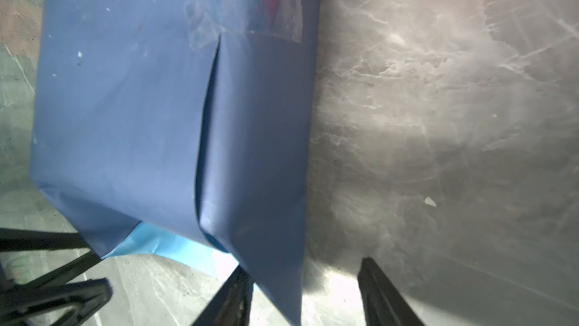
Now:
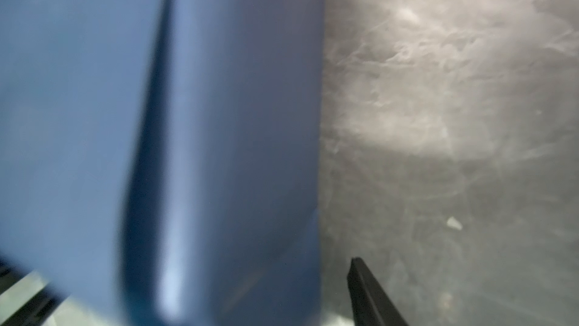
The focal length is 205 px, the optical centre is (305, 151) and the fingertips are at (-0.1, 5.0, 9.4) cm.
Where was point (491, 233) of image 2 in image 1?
[458, 209]
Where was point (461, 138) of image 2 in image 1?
[436, 135]
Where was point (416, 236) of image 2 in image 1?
[400, 212]
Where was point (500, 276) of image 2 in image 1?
[465, 243]
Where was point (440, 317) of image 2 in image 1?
[418, 277]
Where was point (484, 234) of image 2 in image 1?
[453, 210]
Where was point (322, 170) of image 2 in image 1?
[326, 159]
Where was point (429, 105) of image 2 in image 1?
[412, 109]
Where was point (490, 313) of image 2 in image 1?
[457, 273]
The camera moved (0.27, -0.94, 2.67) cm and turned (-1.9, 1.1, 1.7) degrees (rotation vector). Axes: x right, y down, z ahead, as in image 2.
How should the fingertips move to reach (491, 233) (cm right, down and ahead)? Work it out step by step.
Match in image 1: (458, 209)
Lens distortion: small
Without the rotation = (458, 209) rotated by (1.9, -1.1, -1.7) degrees = (452, 197)
Disparity in x = 452 - 491 = -39 px
Pixels from centre = 452 - 305 = 147 px
Depth = (focal length × move right - pixels from centre × move ahead) / disparity = (205 × 0.27 - 147 × 2.67) / (-39) = (55.35 - 392.49) / (-39) = -337.14 / (-39) = 8.6 cm
Right of the camera ≈ 7.8 cm
Down from the camera ≈ 3.3 cm
Offset = (right, down, depth) - fingertips = (7.8, 3.3, 8.6) - (-0.1, 5.0, 9.4) = (7.9, -1.7, -0.8) cm
Between the fingers? no
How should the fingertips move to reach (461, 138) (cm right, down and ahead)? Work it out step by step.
Match in image 1: (436, 135)
Lens distortion: small
Without the rotation = (436, 135) rotated by (1.9, -1.1, -1.7) degrees = (430, 125)
Disparity in x = 430 - 461 = -31 px
Pixels from centre = 430 - 305 = 125 px
Depth = (focal length × move right - pixels from centre × move ahead) / disparity = (205 × 0.27 - 125 × 2.67) / (-31) = (55.35 - 333.75) / (-31) = -278.4 / (-31) = 9.0 cm
Right of the camera = (x - centre x) × depth / focal length = (461 - 305) × 9.0 / 205 = 6.8 cm
Down from the camera = (y - centre y) × depth / focal length = (138 - 151) × 9.0 / 205 = -0.6 cm
Offset = (right, down, depth) - fingertips = (6.8, -0.6, 9.0) - (-0.1, 5.0, 9.4) = (6.9, -5.6, -0.4) cm
Between the fingers? no
